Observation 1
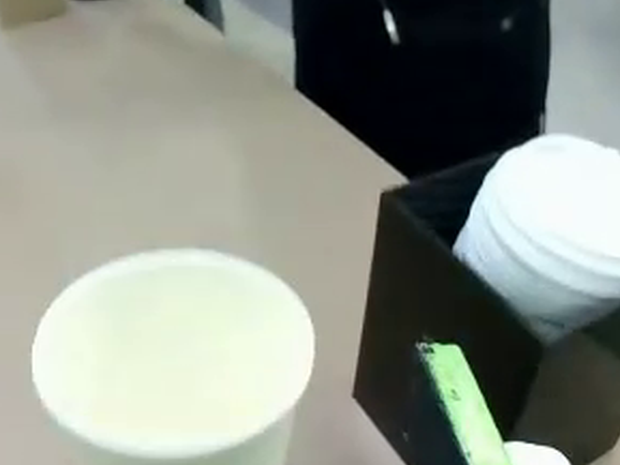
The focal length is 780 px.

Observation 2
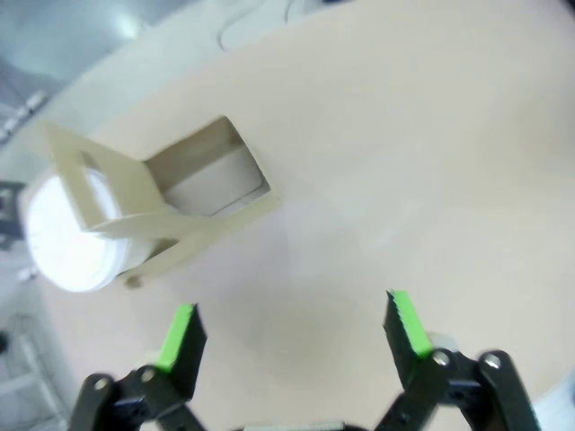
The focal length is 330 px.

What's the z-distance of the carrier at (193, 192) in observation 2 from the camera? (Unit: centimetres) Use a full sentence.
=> The z-distance from the camera to the carrier at (193, 192) in observation 2 is 37.6 centimeters.
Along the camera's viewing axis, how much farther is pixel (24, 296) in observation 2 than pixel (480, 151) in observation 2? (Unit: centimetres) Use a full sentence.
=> Relative to the camera, pixel (24, 296) in observation 2 is deeper than pixel (480, 151) in observation 2 by 98.7 centimeters.
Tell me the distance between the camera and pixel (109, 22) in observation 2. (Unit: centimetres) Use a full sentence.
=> By my estimate, pixel (109, 22) in observation 2 is 151.4 centimeters from the camera.
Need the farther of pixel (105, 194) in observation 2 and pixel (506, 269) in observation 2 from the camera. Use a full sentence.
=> Comparing pixel (105, 194) in observation 2 with pixel (506, 269) in observation 2, the object at greater depth is pixel (506, 269) in observation 2.
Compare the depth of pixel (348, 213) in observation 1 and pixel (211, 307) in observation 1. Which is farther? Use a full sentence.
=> Of the two, pixel (348, 213) in observation 1 and pixel (211, 307) in observation 1, the farther is pixel (348, 213) in observation 1.
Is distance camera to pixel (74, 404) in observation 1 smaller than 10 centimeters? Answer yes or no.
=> no
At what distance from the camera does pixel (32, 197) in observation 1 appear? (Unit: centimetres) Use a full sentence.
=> The camera's distance to pixel (32, 197) in observation 1 comes out to 57.0 centimeters.
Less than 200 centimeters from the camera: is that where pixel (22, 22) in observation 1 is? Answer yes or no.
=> yes
